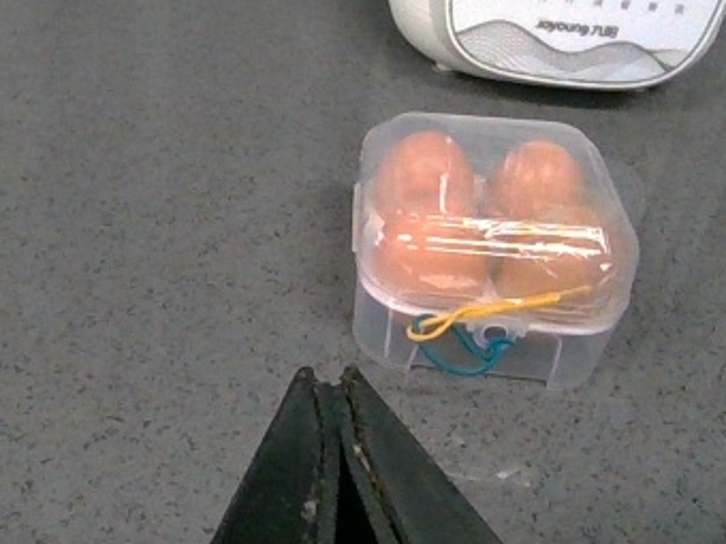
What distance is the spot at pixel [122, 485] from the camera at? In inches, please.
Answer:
10.7 in
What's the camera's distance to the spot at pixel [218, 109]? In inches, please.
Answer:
19.1 in
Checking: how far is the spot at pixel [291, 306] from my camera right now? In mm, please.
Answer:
355 mm
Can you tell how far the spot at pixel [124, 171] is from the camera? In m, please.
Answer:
0.420 m
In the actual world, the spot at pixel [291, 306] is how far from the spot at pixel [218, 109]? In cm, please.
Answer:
17.7 cm
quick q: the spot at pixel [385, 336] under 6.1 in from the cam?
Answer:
Nope
